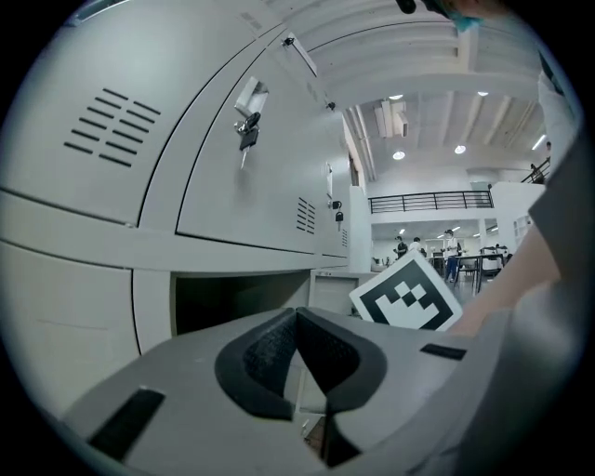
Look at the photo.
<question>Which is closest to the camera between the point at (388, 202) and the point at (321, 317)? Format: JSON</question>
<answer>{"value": "point at (321, 317)"}</answer>
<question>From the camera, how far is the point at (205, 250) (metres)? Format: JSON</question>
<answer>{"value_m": 0.117}</answer>
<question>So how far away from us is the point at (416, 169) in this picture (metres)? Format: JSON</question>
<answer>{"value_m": 4.576}</answer>
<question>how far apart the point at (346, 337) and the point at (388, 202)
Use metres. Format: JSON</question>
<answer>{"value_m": 6.906}</answer>
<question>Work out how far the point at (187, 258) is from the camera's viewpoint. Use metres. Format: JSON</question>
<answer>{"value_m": 0.103}</answer>
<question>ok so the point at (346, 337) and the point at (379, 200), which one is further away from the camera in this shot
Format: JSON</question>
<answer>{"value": "point at (379, 200)"}</answer>
